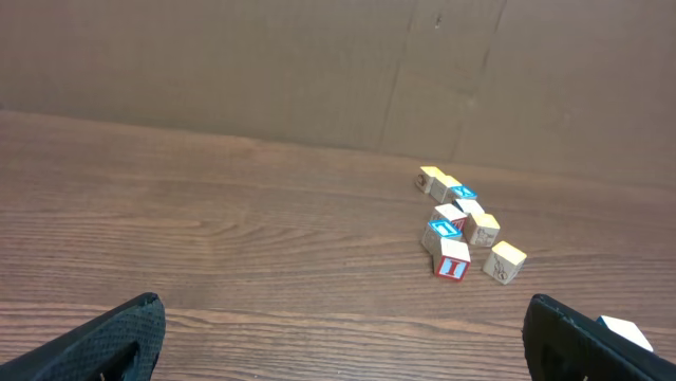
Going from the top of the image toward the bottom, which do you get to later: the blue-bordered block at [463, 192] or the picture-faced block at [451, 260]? the picture-faced block
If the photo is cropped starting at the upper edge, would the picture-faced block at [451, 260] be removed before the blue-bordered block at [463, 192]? no
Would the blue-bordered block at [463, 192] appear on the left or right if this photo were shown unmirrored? right
